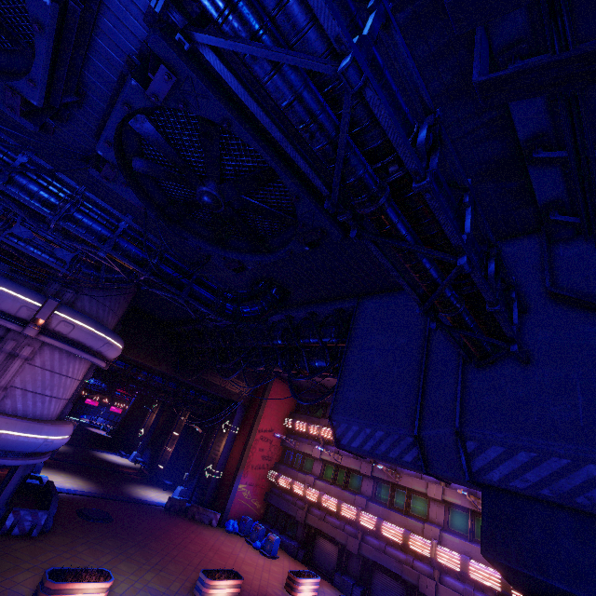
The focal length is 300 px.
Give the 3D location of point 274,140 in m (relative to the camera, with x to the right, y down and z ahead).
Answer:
(-0.45, -2.99, 5.64)

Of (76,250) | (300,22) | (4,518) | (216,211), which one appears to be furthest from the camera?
(4,518)

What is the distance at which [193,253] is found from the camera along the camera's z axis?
12.6 meters

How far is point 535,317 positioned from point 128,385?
29580 mm

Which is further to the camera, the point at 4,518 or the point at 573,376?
the point at 4,518

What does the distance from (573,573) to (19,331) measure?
1780 centimetres

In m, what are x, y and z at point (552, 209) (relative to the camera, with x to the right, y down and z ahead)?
(4.86, -1.70, 5.69)

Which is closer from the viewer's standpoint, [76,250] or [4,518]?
[76,250]

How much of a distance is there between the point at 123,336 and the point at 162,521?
13285 millimetres

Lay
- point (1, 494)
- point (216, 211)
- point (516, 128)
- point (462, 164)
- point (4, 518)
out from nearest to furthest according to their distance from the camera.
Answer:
point (516, 128) → point (462, 164) → point (216, 211) → point (1, 494) → point (4, 518)

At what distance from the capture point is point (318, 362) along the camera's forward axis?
1435cm

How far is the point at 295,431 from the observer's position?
28688 mm

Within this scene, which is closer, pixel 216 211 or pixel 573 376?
pixel 573 376

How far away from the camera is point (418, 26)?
437 centimetres

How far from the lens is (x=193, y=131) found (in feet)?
21.0

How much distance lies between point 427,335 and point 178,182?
26.4 ft

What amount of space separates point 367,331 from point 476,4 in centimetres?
868

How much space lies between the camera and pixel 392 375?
888cm

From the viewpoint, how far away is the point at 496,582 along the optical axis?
48.3ft

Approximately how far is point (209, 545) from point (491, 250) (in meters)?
24.1

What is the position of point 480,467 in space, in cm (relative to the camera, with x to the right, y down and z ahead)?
(345, 320, 565)

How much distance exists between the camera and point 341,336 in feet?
39.1

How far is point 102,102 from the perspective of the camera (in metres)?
7.25
